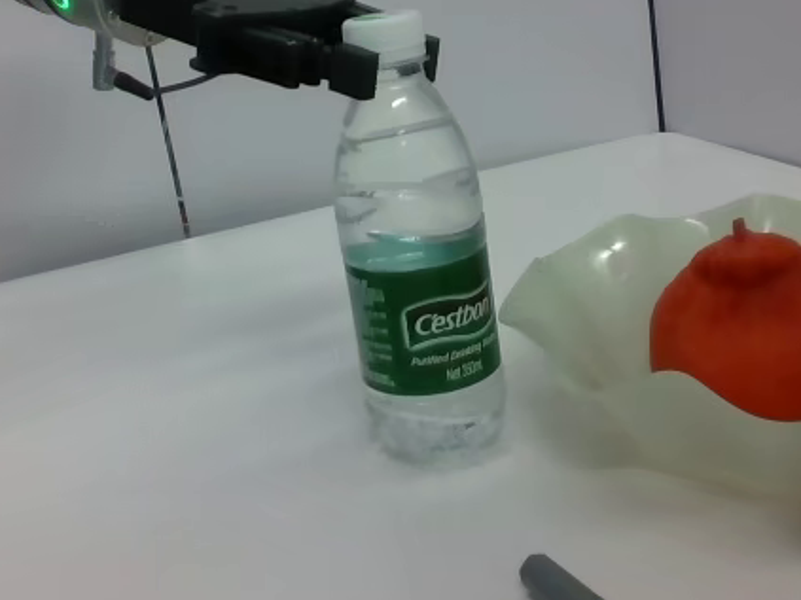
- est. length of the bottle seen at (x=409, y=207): 7.4 inches
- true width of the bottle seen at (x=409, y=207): 2.3 inches
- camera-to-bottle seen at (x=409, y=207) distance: 18.2 inches
